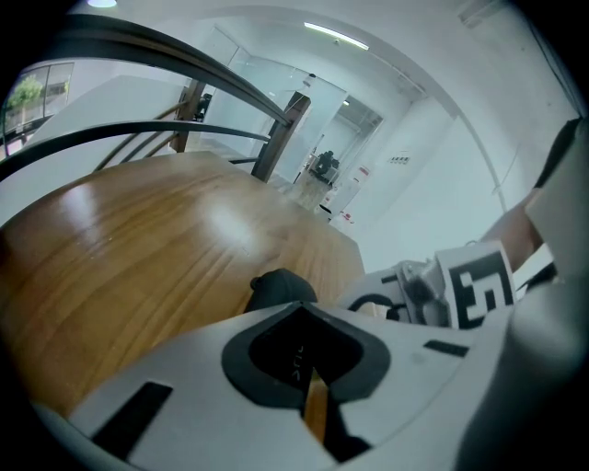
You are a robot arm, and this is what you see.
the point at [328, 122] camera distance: 2.5 metres
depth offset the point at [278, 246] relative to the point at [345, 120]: -4.1 metres
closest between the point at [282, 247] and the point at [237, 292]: the point at [237, 292]
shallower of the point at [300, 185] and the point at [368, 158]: the point at [368, 158]
